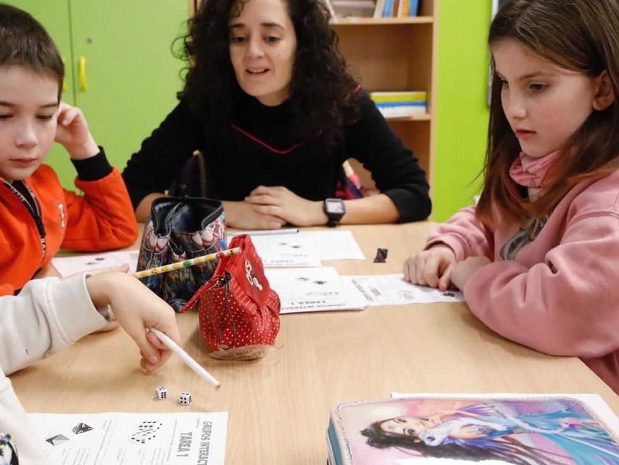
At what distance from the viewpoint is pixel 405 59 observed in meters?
4.07

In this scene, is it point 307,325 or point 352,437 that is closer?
point 352,437

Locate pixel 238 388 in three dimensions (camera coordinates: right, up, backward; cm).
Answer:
(-10, -22, -109)

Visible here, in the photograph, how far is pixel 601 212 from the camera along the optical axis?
1297mm

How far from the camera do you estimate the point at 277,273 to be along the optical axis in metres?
1.63

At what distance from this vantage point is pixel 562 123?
144 cm

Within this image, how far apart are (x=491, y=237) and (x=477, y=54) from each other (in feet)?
7.94

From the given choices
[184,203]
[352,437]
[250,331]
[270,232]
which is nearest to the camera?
[352,437]

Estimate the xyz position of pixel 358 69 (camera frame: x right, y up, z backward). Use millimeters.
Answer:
(239, 801, -3997)

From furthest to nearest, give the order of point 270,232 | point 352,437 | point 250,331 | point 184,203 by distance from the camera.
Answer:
point 270,232 → point 184,203 → point 250,331 → point 352,437

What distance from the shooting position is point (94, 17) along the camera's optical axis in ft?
11.3

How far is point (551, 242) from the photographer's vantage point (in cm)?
144

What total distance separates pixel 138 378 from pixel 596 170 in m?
0.82

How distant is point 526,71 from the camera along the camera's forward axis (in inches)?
56.2

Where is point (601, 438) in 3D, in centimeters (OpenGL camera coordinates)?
(28, -20, -77)

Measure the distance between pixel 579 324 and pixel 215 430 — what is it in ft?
1.99

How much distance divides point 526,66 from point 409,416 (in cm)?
82

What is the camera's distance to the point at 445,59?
3980mm

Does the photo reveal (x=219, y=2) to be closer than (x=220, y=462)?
No

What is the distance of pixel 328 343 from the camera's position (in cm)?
126

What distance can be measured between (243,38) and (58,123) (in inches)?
25.0

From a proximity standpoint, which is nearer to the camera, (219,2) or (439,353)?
(439,353)

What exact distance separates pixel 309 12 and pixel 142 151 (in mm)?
622
